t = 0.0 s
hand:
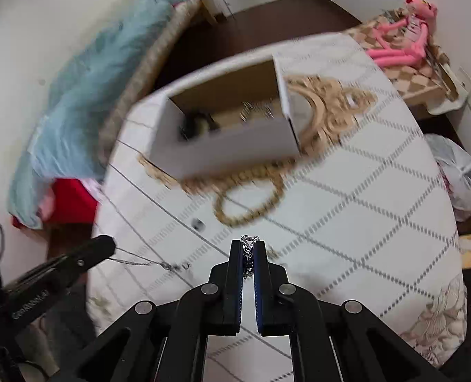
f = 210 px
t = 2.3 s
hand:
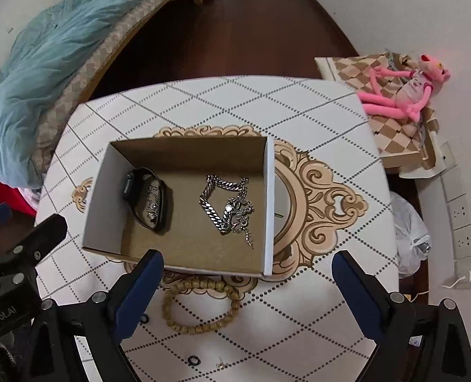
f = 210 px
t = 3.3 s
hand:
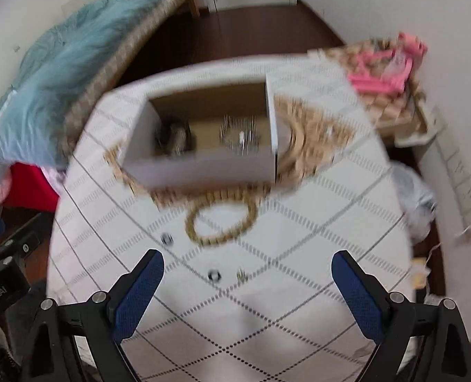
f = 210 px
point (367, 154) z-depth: 10 inches
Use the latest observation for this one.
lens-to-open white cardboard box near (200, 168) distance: 9 inches
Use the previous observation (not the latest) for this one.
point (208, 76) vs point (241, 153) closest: point (241, 153)
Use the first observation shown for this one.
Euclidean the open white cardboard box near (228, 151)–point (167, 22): 48 inches
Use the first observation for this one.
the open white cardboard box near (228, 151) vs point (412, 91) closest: the open white cardboard box near (228, 151)
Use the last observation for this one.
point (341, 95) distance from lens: 12 inches
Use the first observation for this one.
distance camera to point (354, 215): 7 inches
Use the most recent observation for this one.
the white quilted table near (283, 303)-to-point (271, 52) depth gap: 37 inches
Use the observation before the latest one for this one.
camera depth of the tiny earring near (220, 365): 7 inches
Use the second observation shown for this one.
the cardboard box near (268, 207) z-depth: 6 inches
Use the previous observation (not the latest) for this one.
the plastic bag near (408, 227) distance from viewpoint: 18 inches
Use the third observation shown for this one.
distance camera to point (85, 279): 10 inches
